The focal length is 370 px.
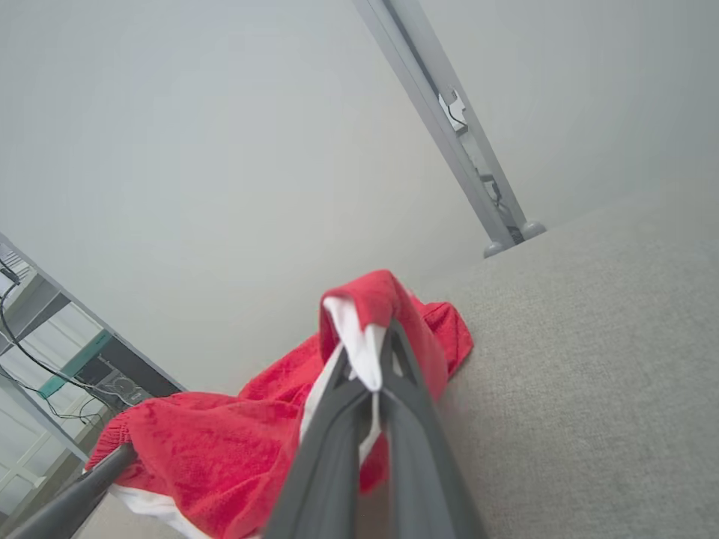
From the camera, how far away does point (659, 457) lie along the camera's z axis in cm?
14.8

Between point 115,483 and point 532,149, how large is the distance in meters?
0.654

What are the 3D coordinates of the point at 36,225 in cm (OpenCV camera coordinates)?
(-75.0, -10.2, 87.0)

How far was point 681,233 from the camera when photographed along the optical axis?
0.248 meters

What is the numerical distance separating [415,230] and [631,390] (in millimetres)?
538

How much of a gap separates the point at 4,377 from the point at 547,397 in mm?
1679

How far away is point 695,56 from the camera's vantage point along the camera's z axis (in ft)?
1.581

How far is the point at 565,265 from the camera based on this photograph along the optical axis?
304mm

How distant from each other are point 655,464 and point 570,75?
0.562 m

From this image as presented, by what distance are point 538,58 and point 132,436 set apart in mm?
648

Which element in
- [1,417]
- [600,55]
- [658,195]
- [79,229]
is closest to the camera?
[658,195]

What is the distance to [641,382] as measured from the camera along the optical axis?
0.587ft

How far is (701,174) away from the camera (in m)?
0.295

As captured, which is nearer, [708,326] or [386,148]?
[708,326]

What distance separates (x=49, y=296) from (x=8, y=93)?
571mm

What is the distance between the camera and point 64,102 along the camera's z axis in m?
0.714

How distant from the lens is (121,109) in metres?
0.712

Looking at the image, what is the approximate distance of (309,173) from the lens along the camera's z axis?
699 millimetres

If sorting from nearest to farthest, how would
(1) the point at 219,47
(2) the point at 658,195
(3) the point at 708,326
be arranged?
(3) the point at 708,326
(2) the point at 658,195
(1) the point at 219,47

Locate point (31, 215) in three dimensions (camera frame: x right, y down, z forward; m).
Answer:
(-0.752, -0.123, 0.859)

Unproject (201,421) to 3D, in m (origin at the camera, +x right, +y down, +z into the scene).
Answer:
(-0.096, 0.093, 0.219)

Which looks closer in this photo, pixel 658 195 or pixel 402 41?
pixel 658 195

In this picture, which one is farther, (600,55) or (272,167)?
(272,167)
